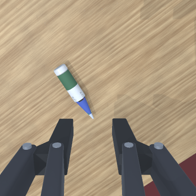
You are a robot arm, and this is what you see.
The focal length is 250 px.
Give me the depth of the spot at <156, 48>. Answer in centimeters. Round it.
34 centimeters, roughly.
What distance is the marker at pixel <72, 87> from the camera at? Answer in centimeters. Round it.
That's 33 centimeters.
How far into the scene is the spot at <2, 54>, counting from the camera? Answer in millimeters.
The depth is 328 millimeters.
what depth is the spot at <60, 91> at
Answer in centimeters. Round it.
That's 35 centimeters.
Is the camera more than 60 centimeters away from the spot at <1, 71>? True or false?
False.
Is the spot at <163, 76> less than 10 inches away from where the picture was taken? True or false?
False.
